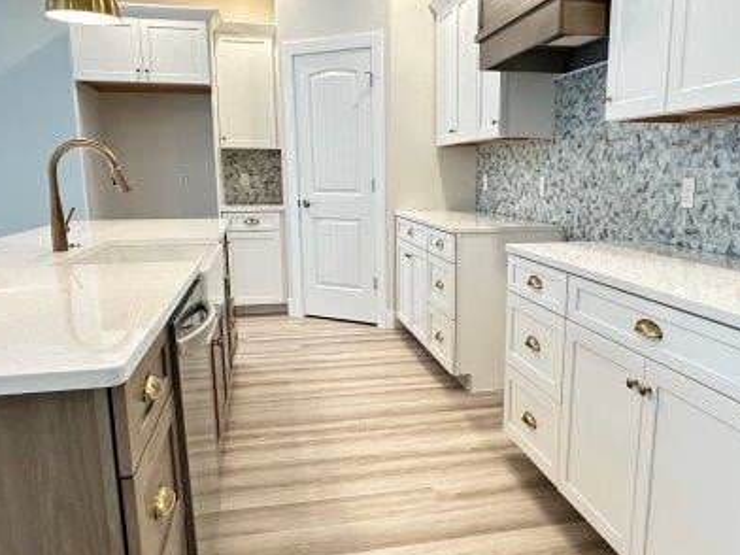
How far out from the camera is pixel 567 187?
313 centimetres

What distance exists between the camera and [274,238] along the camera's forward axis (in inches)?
202

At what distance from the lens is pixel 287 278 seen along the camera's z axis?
16.8ft

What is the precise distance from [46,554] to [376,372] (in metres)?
2.75

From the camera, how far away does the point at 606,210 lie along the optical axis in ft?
9.00

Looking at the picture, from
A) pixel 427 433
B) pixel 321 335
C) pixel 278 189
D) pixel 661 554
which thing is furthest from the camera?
pixel 278 189

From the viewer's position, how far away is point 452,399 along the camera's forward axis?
3.19 meters

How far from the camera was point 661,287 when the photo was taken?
1.46 m

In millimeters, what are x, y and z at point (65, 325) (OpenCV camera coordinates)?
(-521, 85, 1139)

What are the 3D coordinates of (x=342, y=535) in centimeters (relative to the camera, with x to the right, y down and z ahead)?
(-8, 85, 205)

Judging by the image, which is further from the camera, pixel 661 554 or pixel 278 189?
pixel 278 189

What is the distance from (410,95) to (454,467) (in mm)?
2853

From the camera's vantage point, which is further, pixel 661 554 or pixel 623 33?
pixel 623 33

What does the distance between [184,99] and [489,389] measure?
12.3 ft

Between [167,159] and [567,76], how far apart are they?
11.8 ft

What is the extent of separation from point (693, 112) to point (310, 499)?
6.00ft

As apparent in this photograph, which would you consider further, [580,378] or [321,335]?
[321,335]

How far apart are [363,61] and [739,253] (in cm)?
320

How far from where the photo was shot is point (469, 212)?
4.53m

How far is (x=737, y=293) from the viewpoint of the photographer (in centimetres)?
138

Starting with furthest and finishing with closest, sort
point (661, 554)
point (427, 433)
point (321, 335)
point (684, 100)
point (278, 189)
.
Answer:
point (278, 189), point (321, 335), point (427, 433), point (684, 100), point (661, 554)

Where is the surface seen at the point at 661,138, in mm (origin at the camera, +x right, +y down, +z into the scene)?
(1117, -530, 2321)

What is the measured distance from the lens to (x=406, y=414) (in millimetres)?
3017
